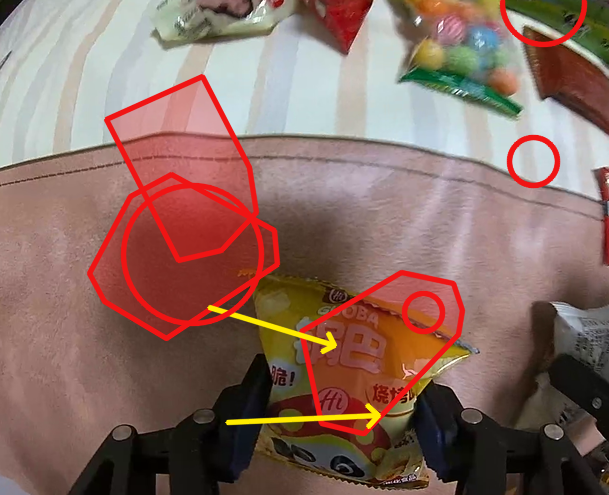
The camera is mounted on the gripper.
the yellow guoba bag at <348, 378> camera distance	3.2 inches
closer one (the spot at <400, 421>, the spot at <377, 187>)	The spot at <400, 421>
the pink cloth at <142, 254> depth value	5.3 inches
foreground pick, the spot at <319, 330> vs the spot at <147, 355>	The spot at <319, 330>
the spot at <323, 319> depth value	3.5 inches
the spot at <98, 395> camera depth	5.1 inches
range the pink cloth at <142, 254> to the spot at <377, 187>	4.9 inches
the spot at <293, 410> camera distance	3.2 inches
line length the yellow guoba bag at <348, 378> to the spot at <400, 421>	0.9 inches
